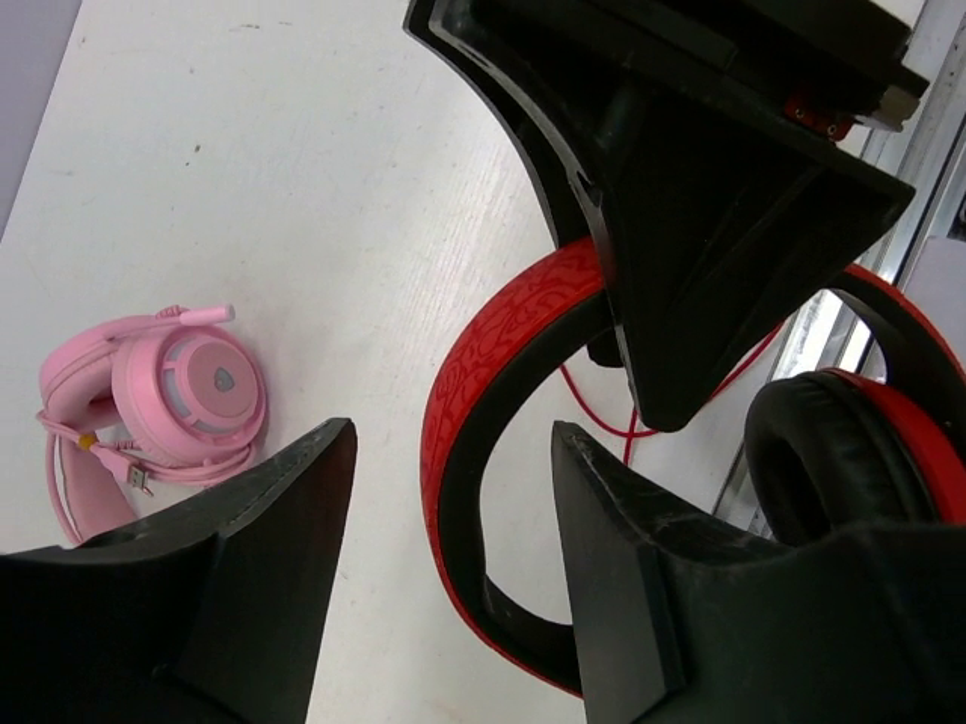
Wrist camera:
Operator: how far to the headphones at (169,376) from the fingertips
Robot: approx 0.298 meters
